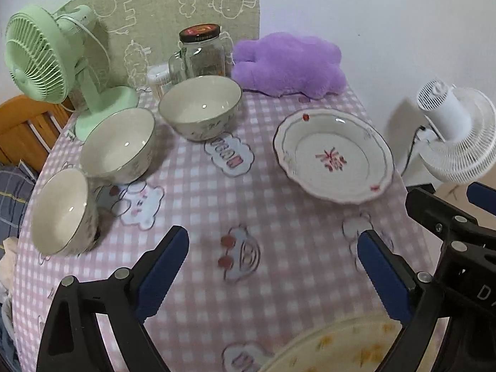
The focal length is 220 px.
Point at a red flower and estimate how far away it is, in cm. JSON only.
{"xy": [333, 155], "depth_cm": 32.5}
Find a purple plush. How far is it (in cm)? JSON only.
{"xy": [287, 64], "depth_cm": 37.0}
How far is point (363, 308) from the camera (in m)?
0.195
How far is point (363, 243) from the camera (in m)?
0.101
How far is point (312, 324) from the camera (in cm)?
18.5
